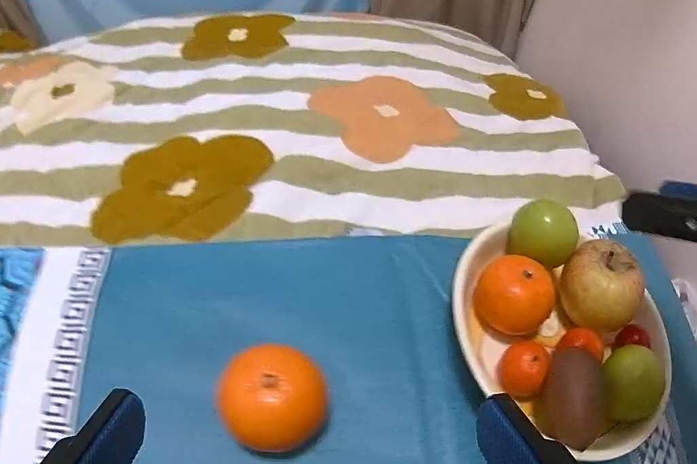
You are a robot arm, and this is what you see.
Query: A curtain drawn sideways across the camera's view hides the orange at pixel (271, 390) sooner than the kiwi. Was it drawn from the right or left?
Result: left
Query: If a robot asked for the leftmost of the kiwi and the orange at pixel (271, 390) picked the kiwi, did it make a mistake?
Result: yes
